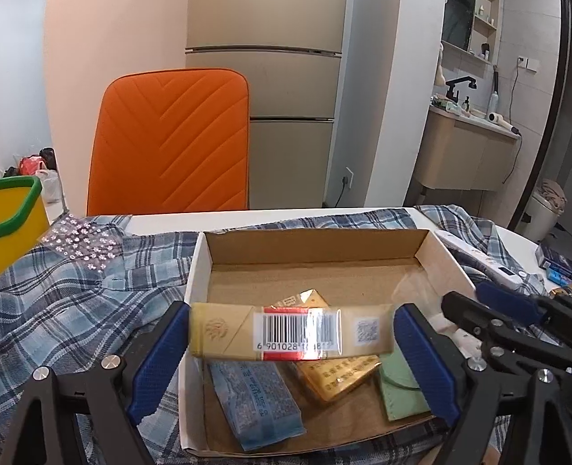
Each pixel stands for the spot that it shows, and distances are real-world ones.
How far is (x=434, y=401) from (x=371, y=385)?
133 millimetres

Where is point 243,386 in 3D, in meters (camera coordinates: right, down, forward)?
(-0.026, 0.092, 0.147)

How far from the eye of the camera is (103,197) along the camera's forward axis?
1.677 feet

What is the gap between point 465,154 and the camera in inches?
47.15

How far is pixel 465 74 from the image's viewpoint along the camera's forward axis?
1.353m

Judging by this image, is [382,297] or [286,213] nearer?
[382,297]

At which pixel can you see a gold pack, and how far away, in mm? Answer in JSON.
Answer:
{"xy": [333, 377], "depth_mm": 165}

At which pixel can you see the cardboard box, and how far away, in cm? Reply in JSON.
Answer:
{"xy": [310, 243], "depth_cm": 26.7}

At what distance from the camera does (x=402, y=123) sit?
3.490 feet

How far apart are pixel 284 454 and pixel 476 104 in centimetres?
218.4

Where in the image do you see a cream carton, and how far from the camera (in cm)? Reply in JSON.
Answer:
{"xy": [292, 326], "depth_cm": 10.4}

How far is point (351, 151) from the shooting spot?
1353 mm

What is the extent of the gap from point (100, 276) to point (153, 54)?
130.0 centimetres

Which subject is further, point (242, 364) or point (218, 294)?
point (218, 294)

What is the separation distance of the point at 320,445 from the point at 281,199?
98.1 cm

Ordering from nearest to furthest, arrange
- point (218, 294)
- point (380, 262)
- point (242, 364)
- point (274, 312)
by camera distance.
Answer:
1. point (274, 312)
2. point (242, 364)
3. point (218, 294)
4. point (380, 262)

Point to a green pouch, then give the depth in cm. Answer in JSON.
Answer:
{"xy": [401, 387], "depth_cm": 16.8}

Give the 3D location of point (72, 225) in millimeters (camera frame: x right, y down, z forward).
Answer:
(-246, -8, 250)

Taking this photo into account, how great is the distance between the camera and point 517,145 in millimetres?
1234

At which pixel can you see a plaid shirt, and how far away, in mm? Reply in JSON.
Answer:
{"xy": [66, 297], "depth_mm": 177}

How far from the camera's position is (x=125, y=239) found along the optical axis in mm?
279

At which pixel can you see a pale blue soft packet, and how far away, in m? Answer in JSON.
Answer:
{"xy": [254, 406], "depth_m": 0.137}

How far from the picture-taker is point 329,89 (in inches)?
34.04
